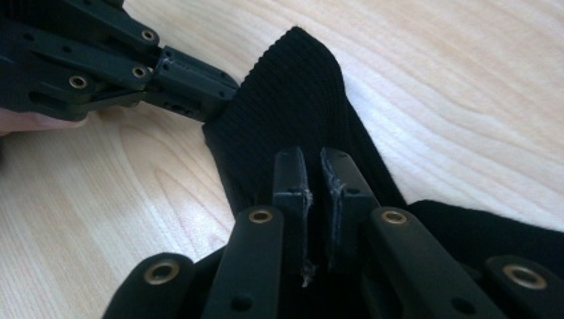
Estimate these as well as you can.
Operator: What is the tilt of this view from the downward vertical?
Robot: 22 deg
